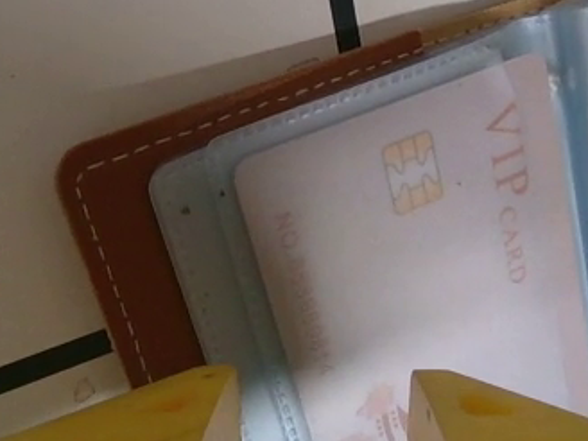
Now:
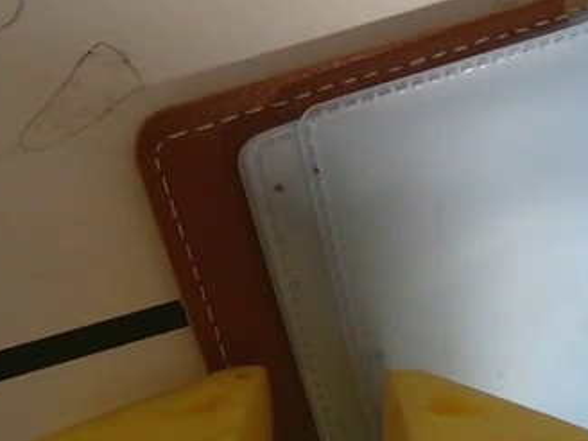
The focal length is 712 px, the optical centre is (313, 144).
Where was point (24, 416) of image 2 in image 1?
out of view
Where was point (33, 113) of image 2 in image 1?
out of view
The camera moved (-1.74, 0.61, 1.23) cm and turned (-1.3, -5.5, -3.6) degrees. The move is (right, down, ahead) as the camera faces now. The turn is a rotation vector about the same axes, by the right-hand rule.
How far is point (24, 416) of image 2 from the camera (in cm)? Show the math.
Same point in image 1: out of view, so can't triangulate
Estimated depth ≈ 8.7 cm
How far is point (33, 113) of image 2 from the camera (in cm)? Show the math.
Same point in image 1: out of view, so can't triangulate
Estimated depth ≈ 7.9 cm
